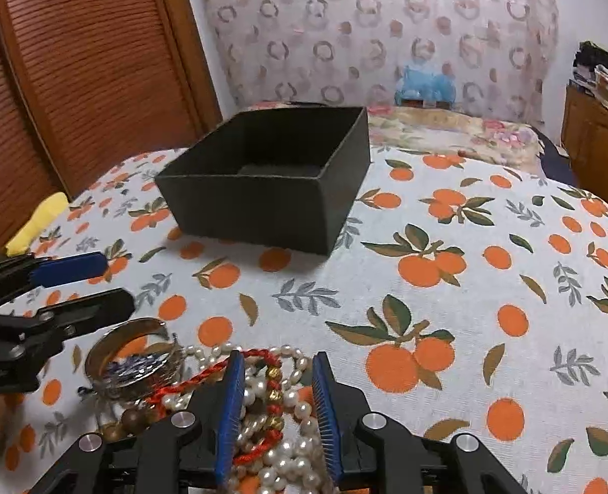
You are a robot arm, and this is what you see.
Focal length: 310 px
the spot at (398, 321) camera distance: 15 cm
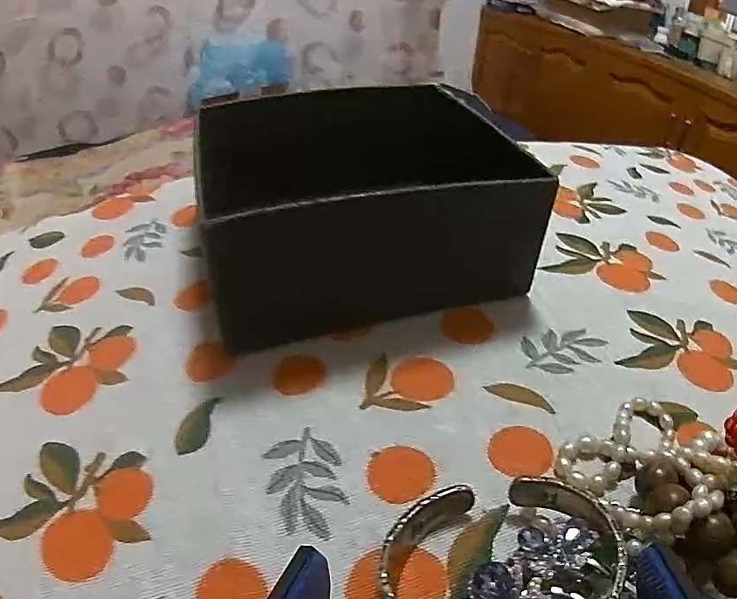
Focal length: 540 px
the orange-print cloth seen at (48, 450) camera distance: 16 cm
